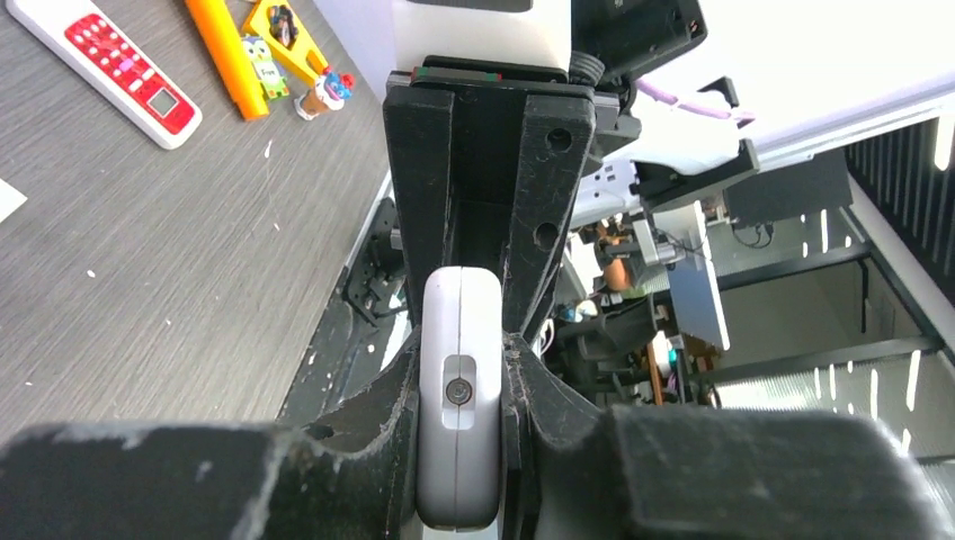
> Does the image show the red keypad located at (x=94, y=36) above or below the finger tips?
Above.
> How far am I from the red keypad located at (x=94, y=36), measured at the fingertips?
About 41.3 centimetres.
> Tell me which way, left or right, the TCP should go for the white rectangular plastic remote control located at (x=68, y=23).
Left.
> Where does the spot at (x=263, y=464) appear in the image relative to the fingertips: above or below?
Below.
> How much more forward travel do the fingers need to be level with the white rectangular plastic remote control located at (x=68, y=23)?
About 28.6 centimetres.
